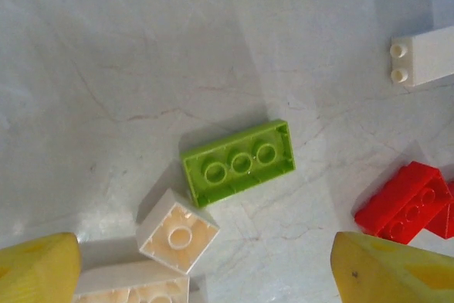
**Which direction word would guide someone correctly about where the upturned lime brick near (238, 162) is relative to the larger cream brick near (133, 296), right or left?
Options: right | left**
right

**Which way should the wrist camera pan, left or right, to push the larger cream brick near (133, 296) out of the image soonest?
Options: right | left**
right

**Reading the picture upward from its lower edge, which comes last, the larger cream brick near (133, 296) or the upturned lime brick near (238, 162)?
Options: the larger cream brick | the upturned lime brick**
the upturned lime brick

**Which sits closer to the frame's right border: the red brick near (404, 201) or the upturned lime brick near (238, 162)?
Options: the upturned lime brick | the red brick**
the red brick

**To drag the small cream brick near (178, 231) away from the red brick near (404, 201), should I pull it leftward in the picture?
Options: yes | no**
yes

